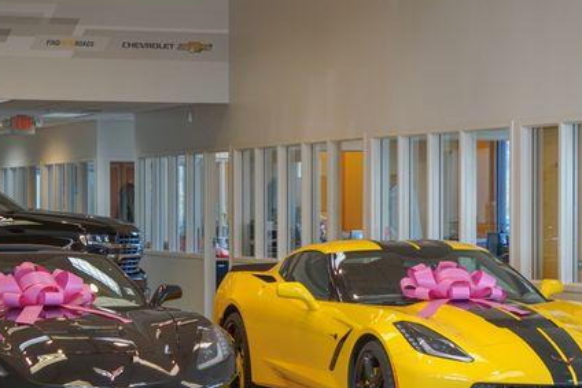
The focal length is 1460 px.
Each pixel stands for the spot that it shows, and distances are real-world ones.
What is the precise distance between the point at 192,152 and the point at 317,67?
13.8 ft

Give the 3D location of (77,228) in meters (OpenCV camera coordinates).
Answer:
(-2.08, 0.33, 14.20)

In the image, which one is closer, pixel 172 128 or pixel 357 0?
pixel 357 0

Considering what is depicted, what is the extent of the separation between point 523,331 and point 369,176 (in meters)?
7.54

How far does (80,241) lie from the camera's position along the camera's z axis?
557 inches

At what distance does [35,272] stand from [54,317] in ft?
1.61

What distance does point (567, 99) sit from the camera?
12.6 meters

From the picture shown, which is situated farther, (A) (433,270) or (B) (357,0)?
(B) (357,0)

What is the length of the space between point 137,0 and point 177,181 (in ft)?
12.0

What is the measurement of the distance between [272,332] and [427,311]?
5.16ft

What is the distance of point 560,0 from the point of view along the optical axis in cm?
1265

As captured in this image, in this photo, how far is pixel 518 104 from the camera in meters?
13.3

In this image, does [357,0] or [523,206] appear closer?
[523,206]

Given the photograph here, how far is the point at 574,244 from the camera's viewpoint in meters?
12.6

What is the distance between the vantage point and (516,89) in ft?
43.6

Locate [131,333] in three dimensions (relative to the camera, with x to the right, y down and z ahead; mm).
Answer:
(-875, 766, 7986)

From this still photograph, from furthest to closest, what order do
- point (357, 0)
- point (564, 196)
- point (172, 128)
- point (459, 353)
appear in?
point (172, 128) > point (357, 0) > point (564, 196) > point (459, 353)

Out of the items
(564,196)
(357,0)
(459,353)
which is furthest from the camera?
(357,0)

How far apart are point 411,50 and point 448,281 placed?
6.33m

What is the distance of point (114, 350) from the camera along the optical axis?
769 cm

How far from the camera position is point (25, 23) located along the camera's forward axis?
18459 mm

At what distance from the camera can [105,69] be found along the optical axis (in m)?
19.0

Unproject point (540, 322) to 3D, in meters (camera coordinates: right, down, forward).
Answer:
(1.49, 0.77, 8.77)
